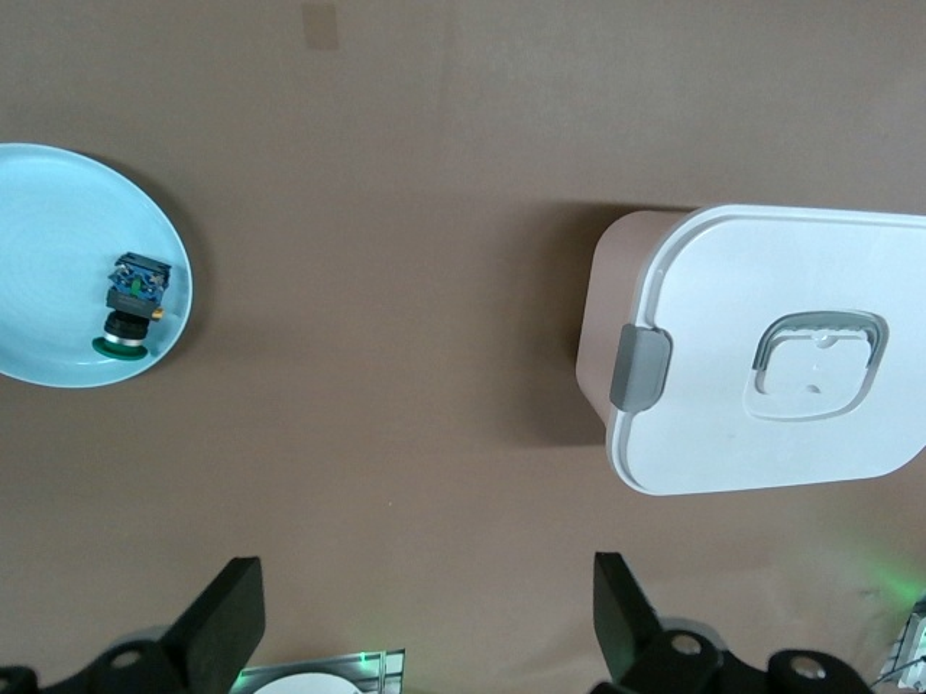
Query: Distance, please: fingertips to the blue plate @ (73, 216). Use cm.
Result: Around 40.9 centimetres to the blue plate @ (73, 216).
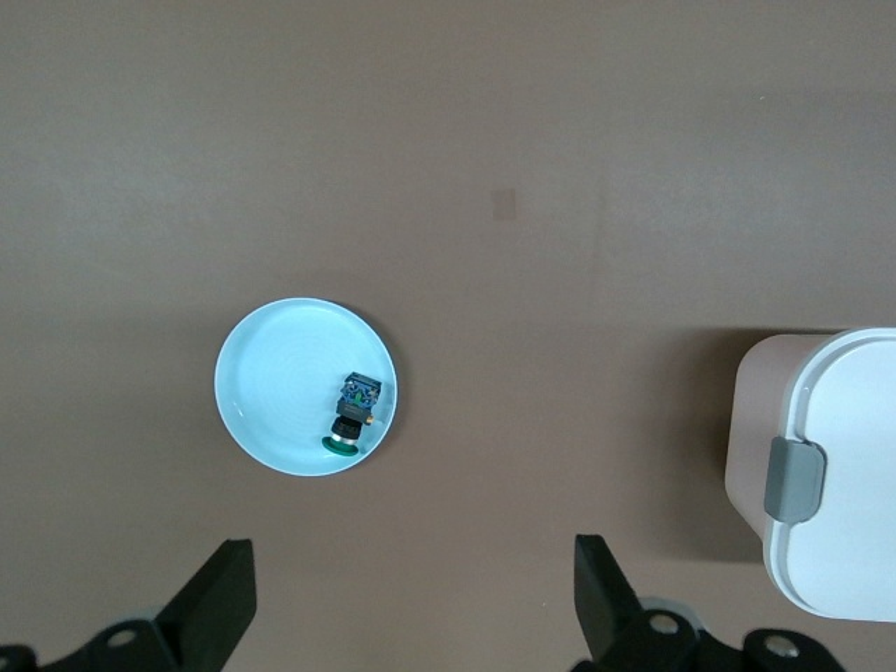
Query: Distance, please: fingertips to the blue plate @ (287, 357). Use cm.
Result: Around 42.2 centimetres to the blue plate @ (287, 357).
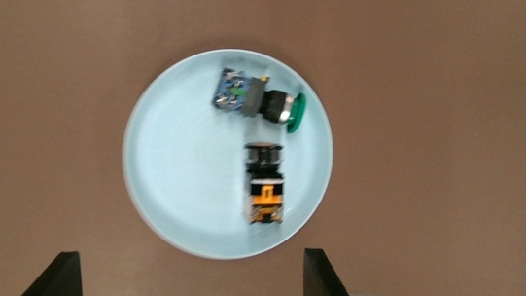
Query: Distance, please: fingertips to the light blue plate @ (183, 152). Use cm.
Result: Around 17.8 centimetres to the light blue plate @ (183, 152).
